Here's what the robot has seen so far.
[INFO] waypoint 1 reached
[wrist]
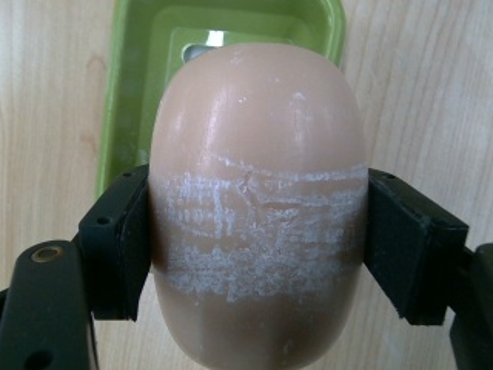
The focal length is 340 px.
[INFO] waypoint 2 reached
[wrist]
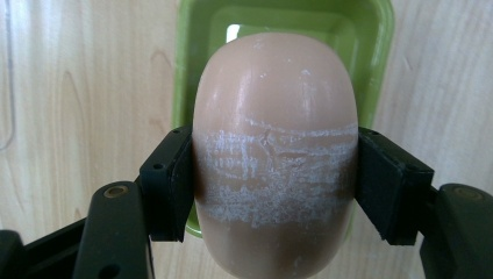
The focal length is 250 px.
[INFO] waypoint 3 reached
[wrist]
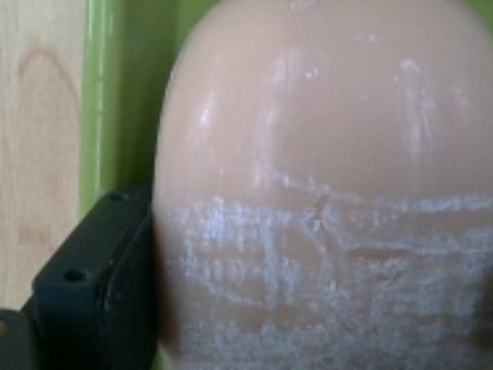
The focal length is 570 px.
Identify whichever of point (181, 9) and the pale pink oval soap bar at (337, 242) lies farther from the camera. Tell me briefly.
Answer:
The more distant is point (181, 9).
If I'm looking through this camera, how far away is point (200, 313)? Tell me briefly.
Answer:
Close to 71 millimetres.
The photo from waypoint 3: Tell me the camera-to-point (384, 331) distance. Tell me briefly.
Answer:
Roughly 67 millimetres from the viewpoint.
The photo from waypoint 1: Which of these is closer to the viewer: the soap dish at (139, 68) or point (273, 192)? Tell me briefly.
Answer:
That would be point (273, 192).
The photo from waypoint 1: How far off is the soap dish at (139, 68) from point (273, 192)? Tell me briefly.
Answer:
It's about 107 millimetres.
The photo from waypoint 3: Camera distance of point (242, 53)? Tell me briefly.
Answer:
I'd say 69 millimetres.
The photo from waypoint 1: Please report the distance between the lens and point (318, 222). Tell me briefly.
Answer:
It's 69 millimetres away.
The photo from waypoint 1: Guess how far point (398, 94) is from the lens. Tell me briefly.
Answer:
It's 159 millimetres away.
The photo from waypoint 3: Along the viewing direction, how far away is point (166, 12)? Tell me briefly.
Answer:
Maybe 100 millimetres.
